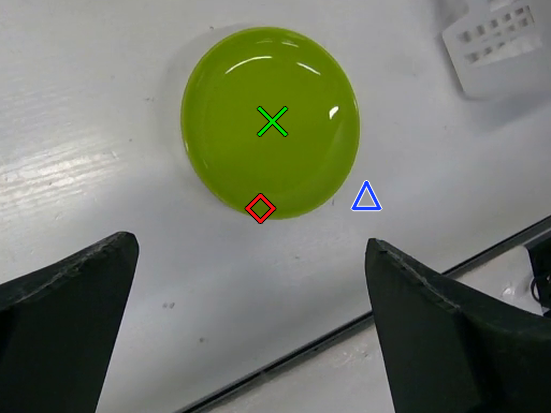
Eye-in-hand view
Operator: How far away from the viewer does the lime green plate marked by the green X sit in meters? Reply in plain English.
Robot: It's roughly 0.344 m from the lens.
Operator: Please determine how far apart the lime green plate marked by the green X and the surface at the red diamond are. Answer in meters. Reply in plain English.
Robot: About 0.072 m apart.
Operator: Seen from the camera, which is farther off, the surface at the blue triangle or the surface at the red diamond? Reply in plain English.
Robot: The surface at the blue triangle is farther.
